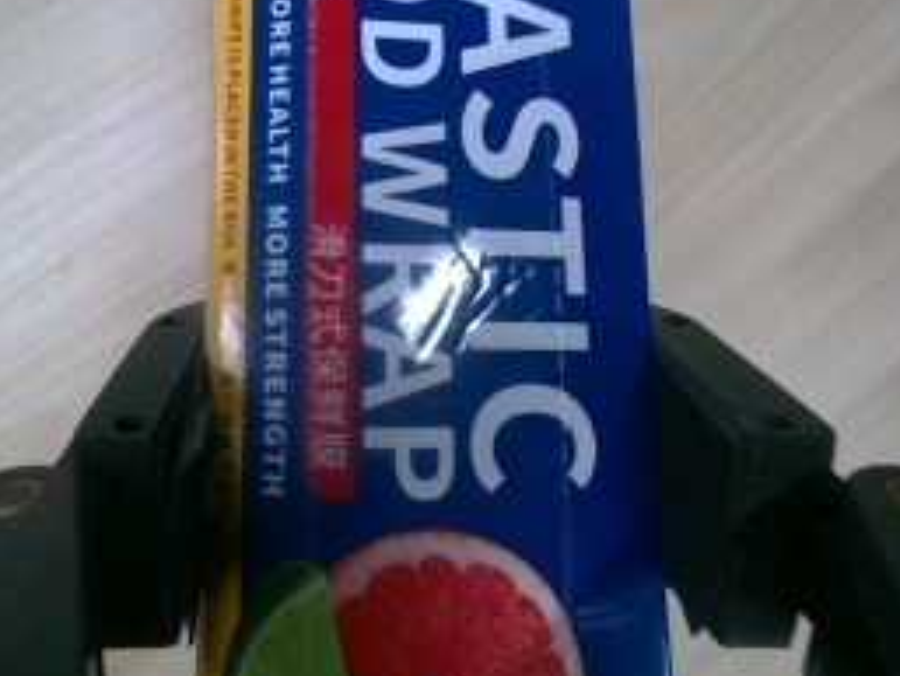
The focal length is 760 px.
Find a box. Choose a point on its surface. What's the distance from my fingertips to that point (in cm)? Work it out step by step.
Where the fingertips would meet: at (405, 359), depth: about 11.4 cm
Box: at (435, 597), depth: about 8.1 cm
Forward = object depth - fingertip depth = 8.1 - 11.4 = -3.3 cm
Right of the fingertips: about 0.1 cm
Down from the fingertips: about 2.3 cm
Distance = sqrt(forward^2 + right^2 + down^2) = sqrt((-3.3)^2 + 0.1^2 + 2.3^2) = 4.0 cm
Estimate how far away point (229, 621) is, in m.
0.080
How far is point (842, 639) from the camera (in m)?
0.067
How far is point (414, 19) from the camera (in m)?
0.097
